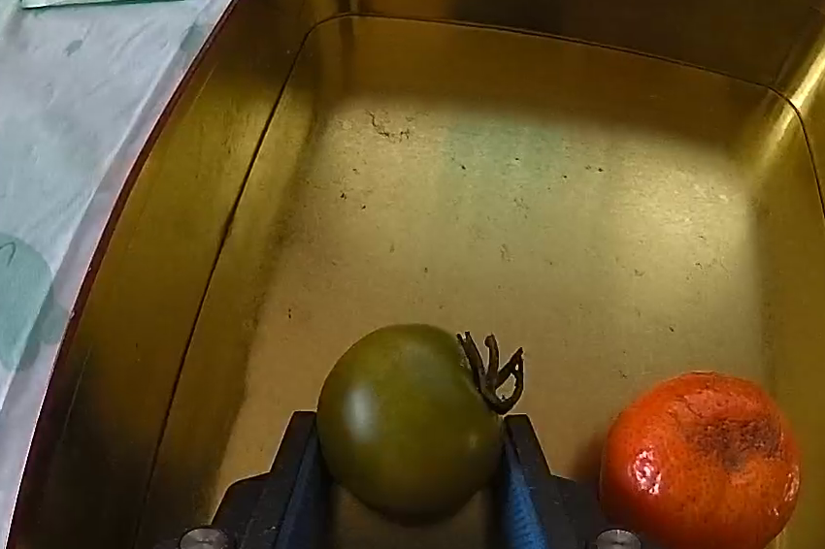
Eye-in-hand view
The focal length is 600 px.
**how far is the green tomato at pixel (406, 419) from the large orange mandarin at pixel (703, 471) in real life
Answer in mm.**
55 millimeters

**width check, the green tomato vs 20 millimeters: is it wider
Answer yes or no.**
yes

**Camera distance of the golden tin? Answer in mm.**
123 millimeters

**how far away is the green tomato from the camera in this shot
Answer in mm.**
101 millimeters

